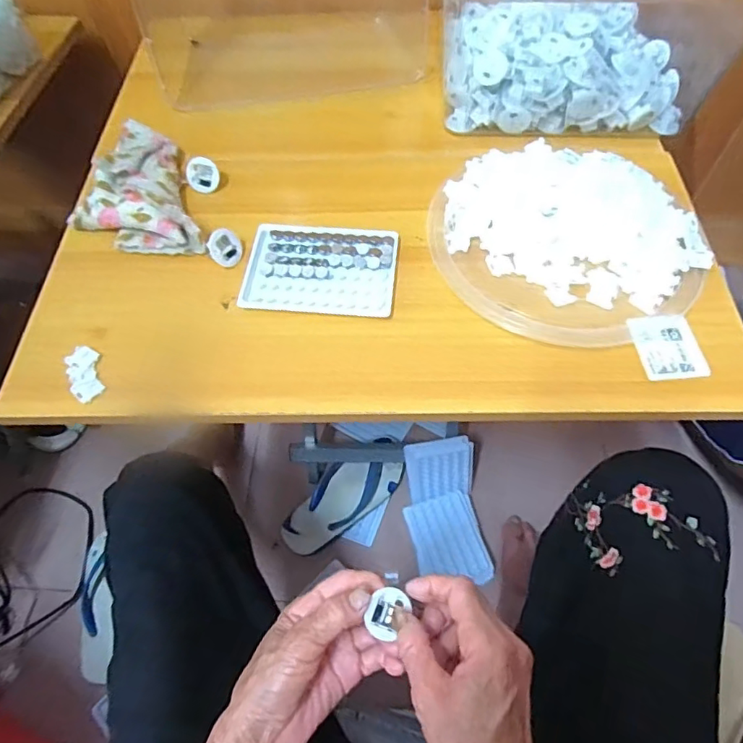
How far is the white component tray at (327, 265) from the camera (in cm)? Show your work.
Endpoints: (246, 266), (395, 276)
Actual size ≈ 13.5 cm
Size in pixels = √((395 - 246)² + (276 - 266)²) = 149 px
Focal length ≈ 530 px
Distance = focal length × actual size / size in pixels = 530 × 13.5 / 149 = 48.0 cm
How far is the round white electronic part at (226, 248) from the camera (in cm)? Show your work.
Endpoints: (224, 228), (224, 268)
Actual size ≈ 3.6 cm
Size in pixels = 268 - 228 = 40 px
Distance = focal length × actual size / size in pixels = 530 × 3.6 / 40 = 47.7 cm
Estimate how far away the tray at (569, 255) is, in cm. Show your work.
Endpoints: (429, 242), (708, 242)
Actual size ≈ 24.9 cm
Size in pixels = 708 - 429 = 279 px
Distance = focal length × actual size / size in pixels = 530 × 24.9 / 279 = 47.3 cm
